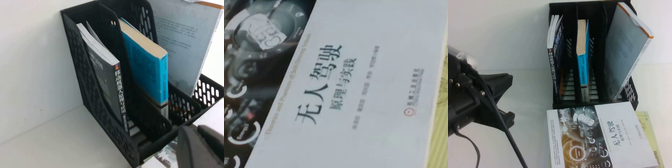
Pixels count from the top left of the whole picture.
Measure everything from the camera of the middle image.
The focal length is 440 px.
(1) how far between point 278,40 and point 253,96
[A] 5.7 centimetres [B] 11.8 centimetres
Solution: A
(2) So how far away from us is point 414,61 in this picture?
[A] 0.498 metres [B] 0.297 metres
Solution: B
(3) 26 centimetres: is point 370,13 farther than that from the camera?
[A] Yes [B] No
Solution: A
